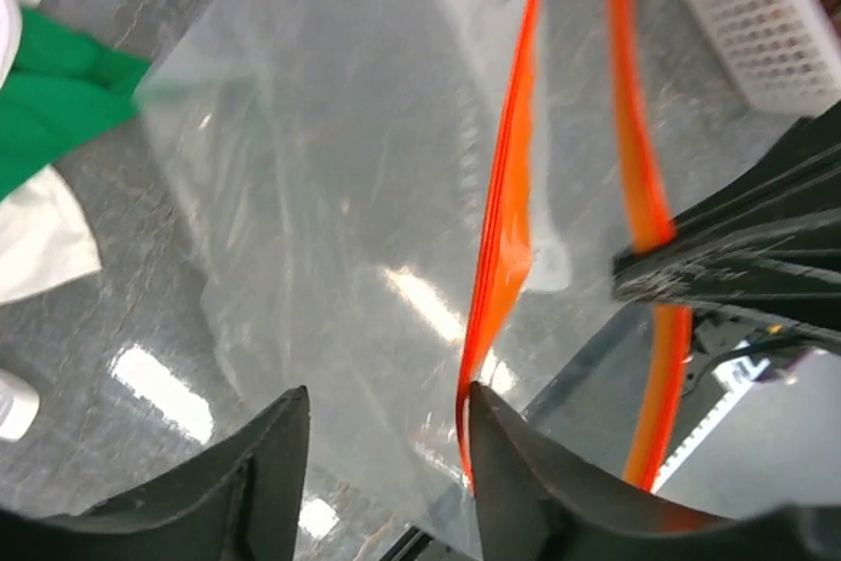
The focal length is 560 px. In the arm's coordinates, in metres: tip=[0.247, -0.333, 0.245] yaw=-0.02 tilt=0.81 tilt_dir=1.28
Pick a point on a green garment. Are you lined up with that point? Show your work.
Green garment: at (69, 84)
Going straight down, the gripper lands at: (297, 322)
Gap right in the picture ≈ -0.120 m
Gap up in the picture ≈ 0.133 m
Picture right, in the arm's axes = (cos(yaw), sin(yaw)) = (cos(-0.02), sin(-0.02)) = (1.000, -0.020)
Picture up, in the arm's axes = (-sin(yaw), cos(yaw)) = (0.020, 1.000)
Move = gap right · picture right + gap up · picture up = -0.120 · (1.000, -0.020) + 0.133 · (0.020, 1.000) = (-0.117, 0.135) m
New position = tip + move = (0.247, -0.333) + (-0.117, 0.135) = (0.130, -0.198) m
Distance to move = √((-0.117)² + 0.135²) = 0.179 m
Lined up (within 0.02 m)? 0.179 ≥ 0.02, so no
